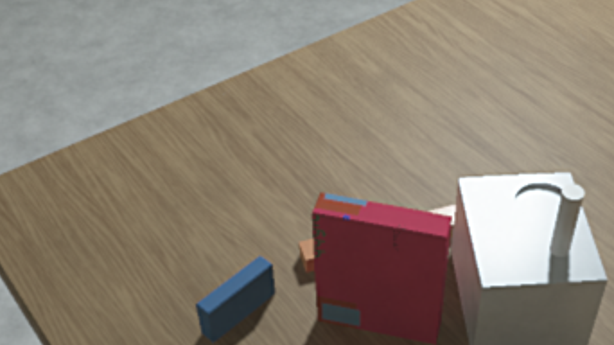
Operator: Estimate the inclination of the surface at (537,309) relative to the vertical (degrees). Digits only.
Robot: 0
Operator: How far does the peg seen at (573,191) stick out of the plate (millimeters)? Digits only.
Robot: 49
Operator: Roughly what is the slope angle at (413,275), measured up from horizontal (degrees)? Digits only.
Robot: 90
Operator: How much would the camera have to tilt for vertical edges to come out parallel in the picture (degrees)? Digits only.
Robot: 43
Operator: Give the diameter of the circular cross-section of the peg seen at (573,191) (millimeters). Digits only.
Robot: 13
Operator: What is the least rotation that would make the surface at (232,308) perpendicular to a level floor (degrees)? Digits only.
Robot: 1
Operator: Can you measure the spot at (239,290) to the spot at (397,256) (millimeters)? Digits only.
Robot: 111
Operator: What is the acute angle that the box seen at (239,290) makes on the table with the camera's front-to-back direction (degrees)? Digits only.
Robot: 47
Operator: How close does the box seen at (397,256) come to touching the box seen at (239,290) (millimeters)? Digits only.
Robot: 33
